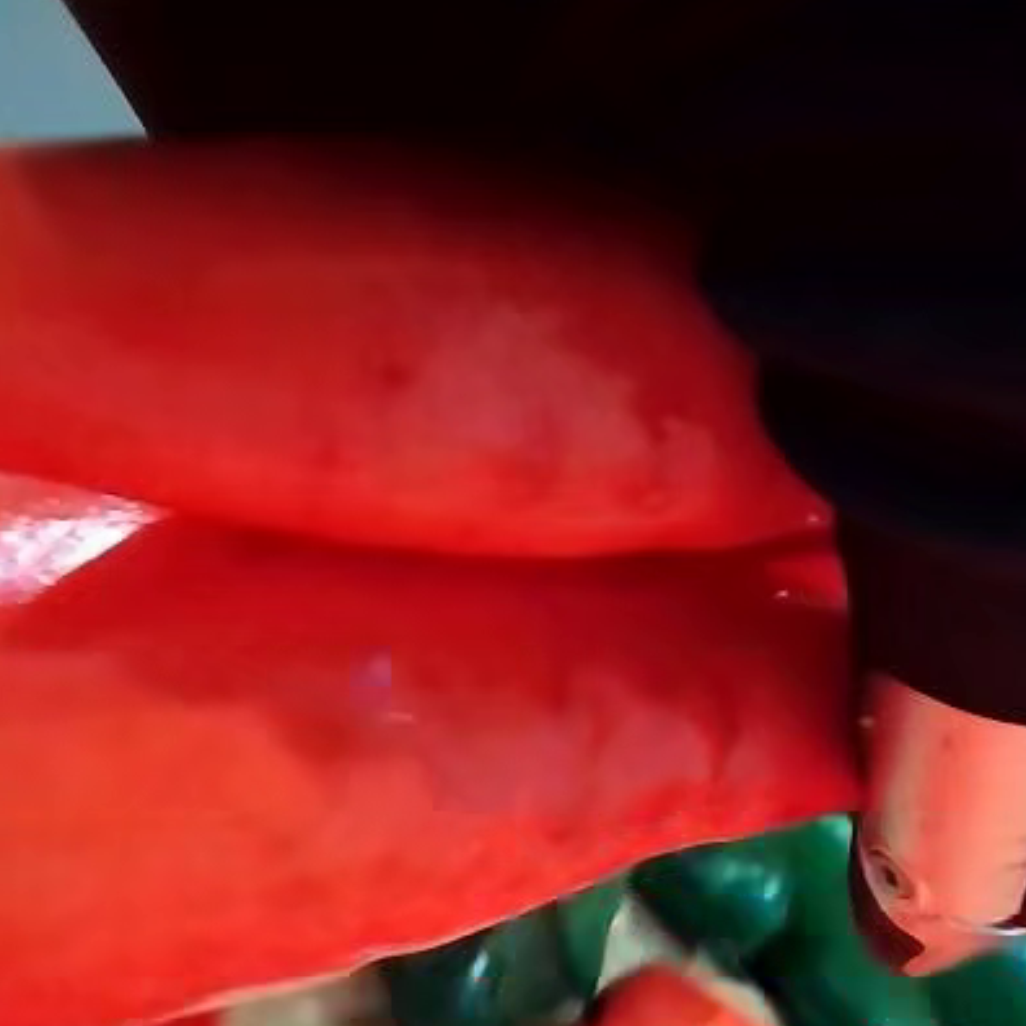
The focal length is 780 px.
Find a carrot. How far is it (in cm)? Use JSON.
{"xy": [317, 338], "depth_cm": 6.2}
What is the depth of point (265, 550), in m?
0.081
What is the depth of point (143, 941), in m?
0.080
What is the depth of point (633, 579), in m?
0.090
